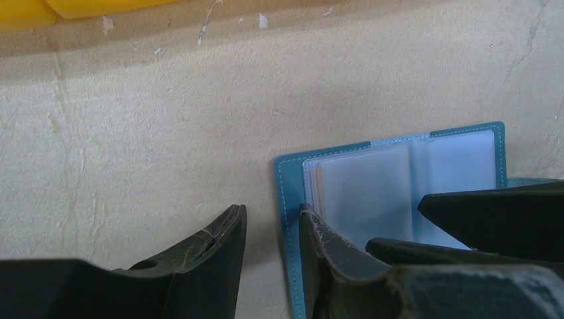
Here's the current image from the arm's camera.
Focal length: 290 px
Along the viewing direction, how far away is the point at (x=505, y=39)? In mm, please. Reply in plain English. From the lens, the point at (x=505, y=39) is about 187 mm away.
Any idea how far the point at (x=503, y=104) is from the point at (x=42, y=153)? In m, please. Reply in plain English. The direct distance between the point at (x=503, y=104) and the point at (x=42, y=153) works out to 0.267 m.
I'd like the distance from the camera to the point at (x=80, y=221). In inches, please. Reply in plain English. The point at (x=80, y=221) is at a depth of 5.2 in.
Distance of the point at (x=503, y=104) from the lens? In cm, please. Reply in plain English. The estimated depth of the point at (x=503, y=104) from the camera is 19.3 cm.
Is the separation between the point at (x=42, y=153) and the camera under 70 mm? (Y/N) N
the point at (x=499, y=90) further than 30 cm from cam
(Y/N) N
